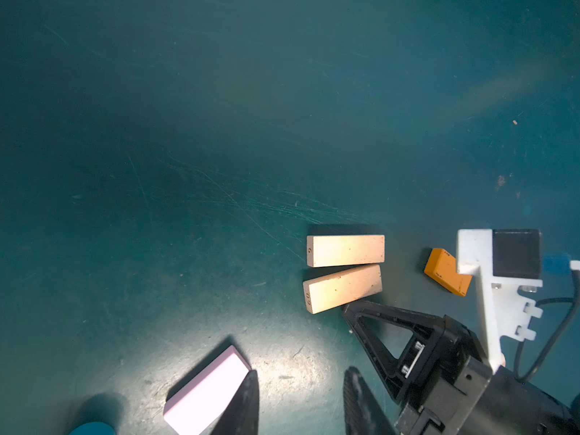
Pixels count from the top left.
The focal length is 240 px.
In the gripper's camera frame, the direction toward the pink bar near (x=207, y=392) is down.
Relative to the end effector, the pink bar near (x=207, y=392) falls on the left.
Counting only the direction the gripper points, the pink bar near (x=207, y=392) is ahead of the jaw tips by 5.0 centimeters.
